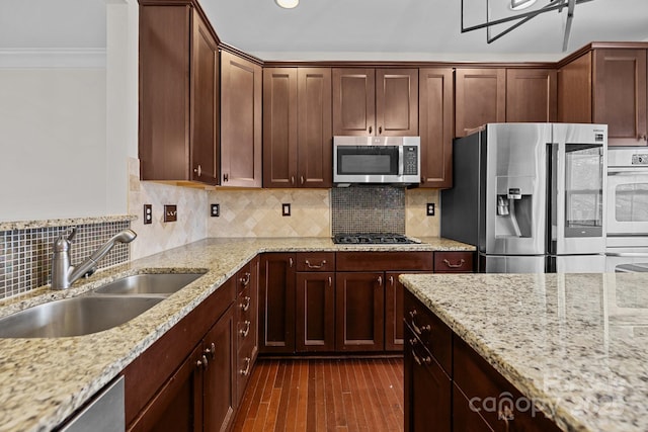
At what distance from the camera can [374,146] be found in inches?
112

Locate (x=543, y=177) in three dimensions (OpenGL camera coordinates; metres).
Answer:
(1.56, 0.27, -2.46)

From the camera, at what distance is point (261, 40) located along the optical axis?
9.90 ft

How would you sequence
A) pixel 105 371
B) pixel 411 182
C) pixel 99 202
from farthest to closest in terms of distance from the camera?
pixel 411 182, pixel 99 202, pixel 105 371

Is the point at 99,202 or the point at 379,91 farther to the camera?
the point at 379,91

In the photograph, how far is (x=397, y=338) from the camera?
2.67m

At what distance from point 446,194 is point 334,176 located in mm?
1079

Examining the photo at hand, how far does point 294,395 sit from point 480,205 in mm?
1834

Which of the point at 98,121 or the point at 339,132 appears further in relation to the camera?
the point at 339,132

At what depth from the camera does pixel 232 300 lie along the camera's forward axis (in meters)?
1.77

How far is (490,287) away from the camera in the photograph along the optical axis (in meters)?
1.25

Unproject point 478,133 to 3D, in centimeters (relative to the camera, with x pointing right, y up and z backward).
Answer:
(114, 61, -255)

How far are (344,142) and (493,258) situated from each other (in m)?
1.44

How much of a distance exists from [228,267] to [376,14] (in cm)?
216

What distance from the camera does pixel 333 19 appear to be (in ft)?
8.72

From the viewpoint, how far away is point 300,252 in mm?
2639

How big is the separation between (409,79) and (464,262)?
1576 millimetres

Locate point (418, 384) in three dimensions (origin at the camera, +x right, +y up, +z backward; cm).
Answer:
(36, -65, -133)

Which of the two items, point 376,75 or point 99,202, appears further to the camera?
point 376,75

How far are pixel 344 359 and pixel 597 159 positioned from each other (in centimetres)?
239

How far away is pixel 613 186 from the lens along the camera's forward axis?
101 inches

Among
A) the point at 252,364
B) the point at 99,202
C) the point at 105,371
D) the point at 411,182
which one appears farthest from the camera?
the point at 411,182

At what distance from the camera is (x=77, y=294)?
127cm
